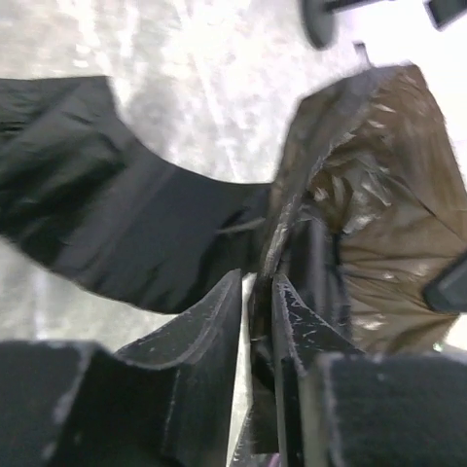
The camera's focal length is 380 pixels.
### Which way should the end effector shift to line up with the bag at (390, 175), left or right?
right

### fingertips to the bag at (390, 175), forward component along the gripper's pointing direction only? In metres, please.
0.070

